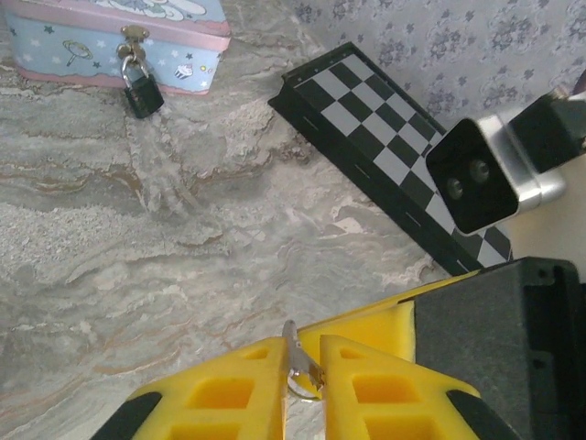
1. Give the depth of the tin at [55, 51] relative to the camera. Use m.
The camera is separated from the tin at [55, 51] by 0.288m.
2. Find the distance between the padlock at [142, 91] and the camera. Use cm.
The range from the camera to the padlock at [142, 91] is 32.2cm.
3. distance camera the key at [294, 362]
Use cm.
From the viewpoint of this photo, the key at [294, 362] is 9.5cm away.
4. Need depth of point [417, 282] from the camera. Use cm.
Along the camera's viewing axis, point [417, 282] is 39.3cm out.
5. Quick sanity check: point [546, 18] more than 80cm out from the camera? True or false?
False.
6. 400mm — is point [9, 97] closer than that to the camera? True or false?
True.
